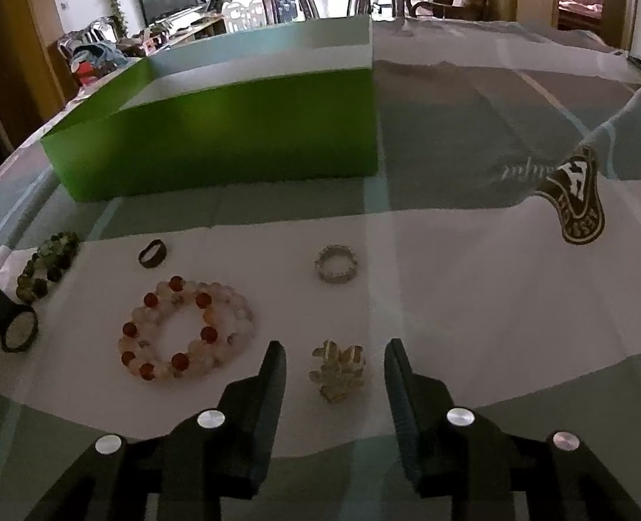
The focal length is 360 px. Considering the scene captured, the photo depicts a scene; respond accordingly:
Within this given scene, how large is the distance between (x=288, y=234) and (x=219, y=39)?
0.294m

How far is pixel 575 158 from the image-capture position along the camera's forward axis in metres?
0.180

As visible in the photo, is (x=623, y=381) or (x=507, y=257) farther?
(x=507, y=257)

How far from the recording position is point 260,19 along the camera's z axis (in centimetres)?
395.4

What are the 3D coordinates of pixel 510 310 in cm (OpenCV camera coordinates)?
(8.8, 2.4, 14.9)

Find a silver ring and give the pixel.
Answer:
(337,263)

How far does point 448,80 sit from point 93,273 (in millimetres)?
386

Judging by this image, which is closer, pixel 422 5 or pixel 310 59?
pixel 310 59

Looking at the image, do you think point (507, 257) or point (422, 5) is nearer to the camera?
point (507, 257)

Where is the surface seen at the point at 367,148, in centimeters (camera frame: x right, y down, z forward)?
(2.9, -7.0, 21.4)

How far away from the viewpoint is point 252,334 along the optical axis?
0.530 feet

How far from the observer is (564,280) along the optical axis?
0.504 feet

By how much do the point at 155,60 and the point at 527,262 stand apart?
1.466 ft

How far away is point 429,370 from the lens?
0.450 ft

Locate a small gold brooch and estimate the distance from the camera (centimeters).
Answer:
(340,371), 13.8 centimeters

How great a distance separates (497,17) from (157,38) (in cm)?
327.6

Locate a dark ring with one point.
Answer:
[152, 252]

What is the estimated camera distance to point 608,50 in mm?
447

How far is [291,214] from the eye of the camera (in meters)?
0.215

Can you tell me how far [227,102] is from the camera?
198mm
